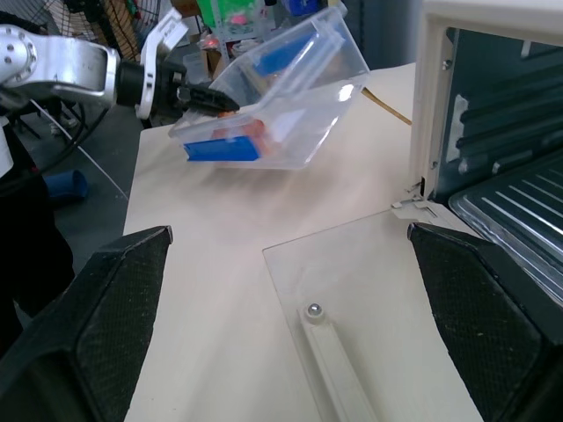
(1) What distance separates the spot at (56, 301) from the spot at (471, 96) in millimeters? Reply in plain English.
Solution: The spot at (56, 301) and the spot at (471, 96) are 284 mm apart.
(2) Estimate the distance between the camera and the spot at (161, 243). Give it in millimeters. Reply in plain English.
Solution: From where the picture was taken, the spot at (161, 243) is about 93 mm away.
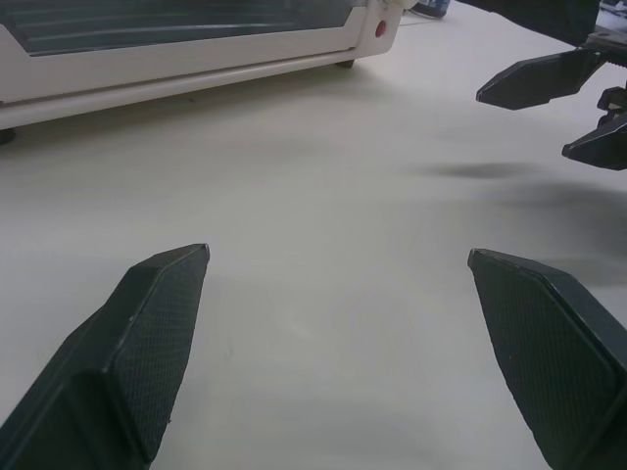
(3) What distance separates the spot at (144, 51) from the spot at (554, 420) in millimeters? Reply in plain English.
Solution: The spot at (144, 51) and the spot at (554, 420) are 217 mm apart.
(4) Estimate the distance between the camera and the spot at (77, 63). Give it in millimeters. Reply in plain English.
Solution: From where the picture was taken, the spot at (77, 63) is about 172 mm away.
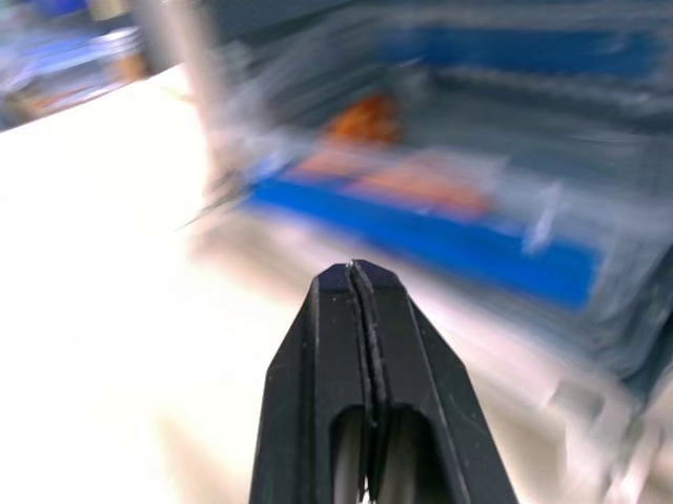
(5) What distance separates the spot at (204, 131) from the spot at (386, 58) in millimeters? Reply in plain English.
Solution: The spot at (204, 131) and the spot at (386, 58) are 161 mm apart.
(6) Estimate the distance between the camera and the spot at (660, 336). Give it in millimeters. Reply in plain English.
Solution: From where the picture was taken, the spot at (660, 336) is about 150 mm away.
